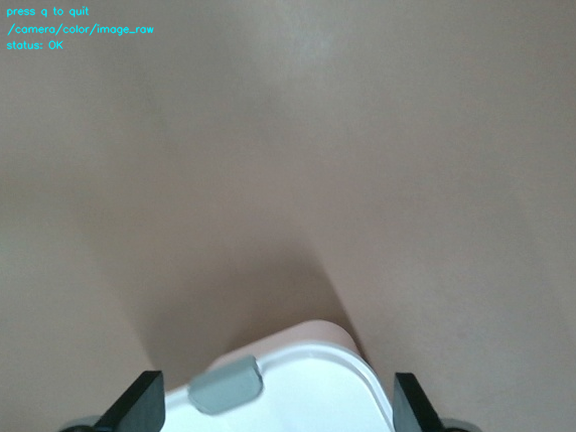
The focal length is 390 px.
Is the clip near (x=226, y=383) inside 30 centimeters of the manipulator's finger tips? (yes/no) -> Yes.
